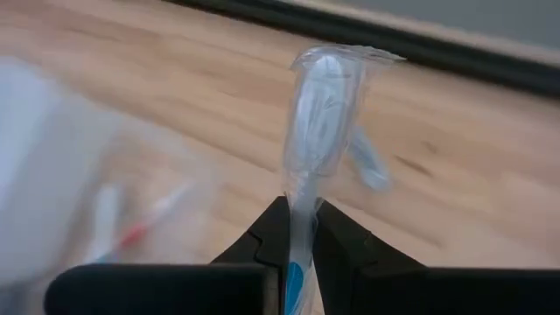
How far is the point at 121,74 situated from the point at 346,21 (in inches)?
10.02

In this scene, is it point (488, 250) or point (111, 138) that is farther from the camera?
point (111, 138)

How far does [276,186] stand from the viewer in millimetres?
269

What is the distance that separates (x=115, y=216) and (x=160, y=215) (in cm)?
5.0

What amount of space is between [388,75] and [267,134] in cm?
12.9

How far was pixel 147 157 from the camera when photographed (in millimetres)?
294

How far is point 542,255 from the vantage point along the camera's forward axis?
21.2 cm

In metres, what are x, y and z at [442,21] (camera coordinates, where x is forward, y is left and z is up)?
(0.283, -0.167, 0.140)

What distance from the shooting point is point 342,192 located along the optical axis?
0.836ft

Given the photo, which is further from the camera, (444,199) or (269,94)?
(269,94)

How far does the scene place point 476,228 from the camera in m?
0.226

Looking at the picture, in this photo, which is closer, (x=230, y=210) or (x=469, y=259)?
(x=469, y=259)

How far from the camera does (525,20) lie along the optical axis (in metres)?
0.267

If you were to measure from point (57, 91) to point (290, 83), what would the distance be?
10.93 inches

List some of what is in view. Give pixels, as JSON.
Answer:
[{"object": "toothbrush", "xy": [317, 131]}]

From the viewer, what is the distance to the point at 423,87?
0.258m

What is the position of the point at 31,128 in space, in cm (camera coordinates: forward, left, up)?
(32.9, 28.9, 3.8)

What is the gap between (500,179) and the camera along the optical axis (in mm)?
229
